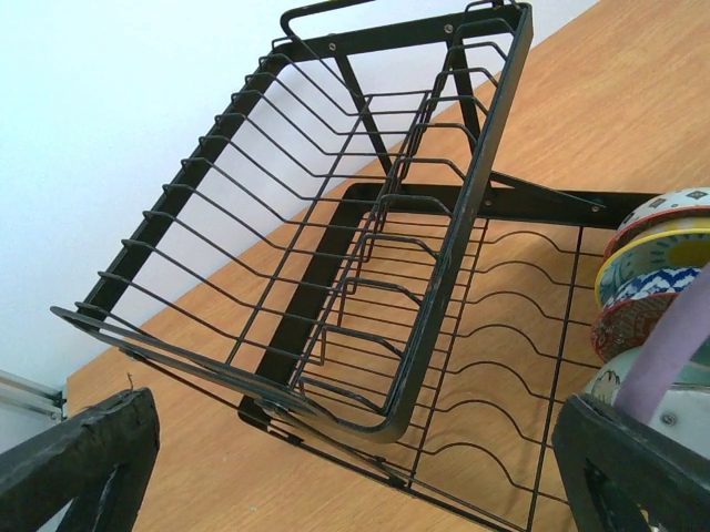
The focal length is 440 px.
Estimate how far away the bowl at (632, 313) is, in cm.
30.2
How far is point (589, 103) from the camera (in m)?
0.53
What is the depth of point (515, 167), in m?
0.52
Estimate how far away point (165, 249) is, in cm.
55.1
